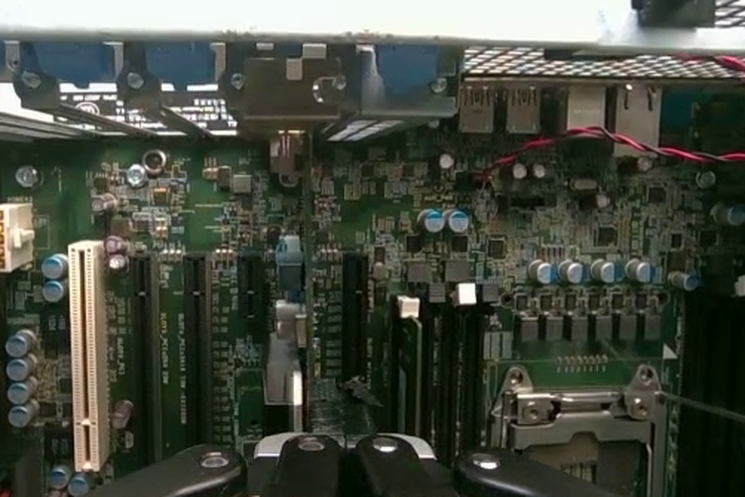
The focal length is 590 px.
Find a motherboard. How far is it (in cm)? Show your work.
Location: (416, 284)
Opposite edges: (8, 296), (684, 296)
Apparent span = 684 − 8 = 676 px
Physical span ≈ 27.3 cm
Distance = focal length × physical span ÷ apparent span = 590 × 27.3 ÷ 676 = 23.8 cm
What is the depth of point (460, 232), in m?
0.233
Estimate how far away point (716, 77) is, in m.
0.197
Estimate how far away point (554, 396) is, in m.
0.236
